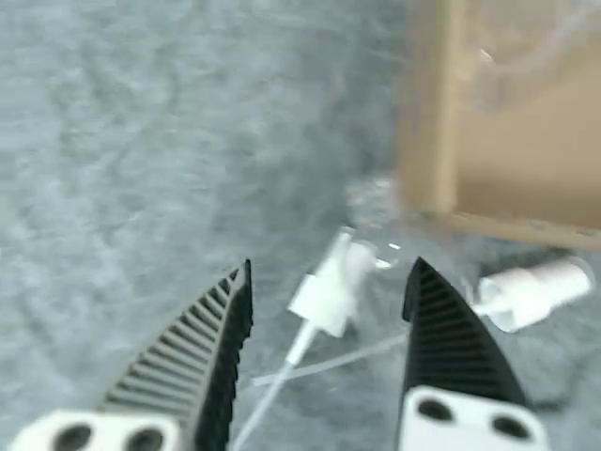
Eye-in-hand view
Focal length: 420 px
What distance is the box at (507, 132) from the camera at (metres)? 0.188m
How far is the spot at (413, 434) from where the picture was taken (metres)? 0.070m
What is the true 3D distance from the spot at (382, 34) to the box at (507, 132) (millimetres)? 70mm
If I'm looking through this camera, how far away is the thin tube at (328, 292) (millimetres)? 165mm
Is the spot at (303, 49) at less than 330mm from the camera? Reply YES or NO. YES
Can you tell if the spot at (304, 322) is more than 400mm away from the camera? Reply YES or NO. NO
